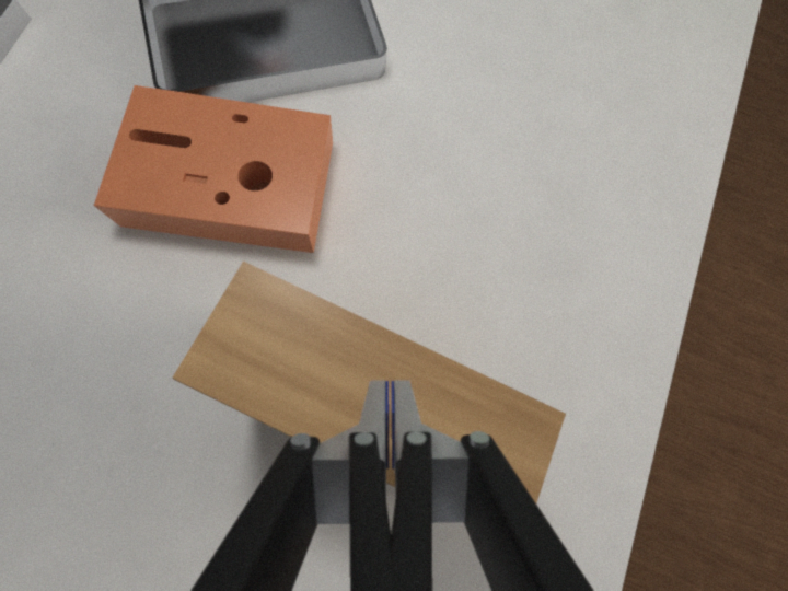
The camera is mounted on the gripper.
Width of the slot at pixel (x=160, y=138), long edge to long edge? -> Roughly 1 cm.
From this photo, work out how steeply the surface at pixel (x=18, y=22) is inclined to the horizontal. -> Roughly 90°.
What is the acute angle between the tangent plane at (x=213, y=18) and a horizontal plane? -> Roughly 0°.
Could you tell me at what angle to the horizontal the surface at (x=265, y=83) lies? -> Roughly 90°.
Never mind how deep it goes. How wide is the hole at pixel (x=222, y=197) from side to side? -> Roughly 1 cm.
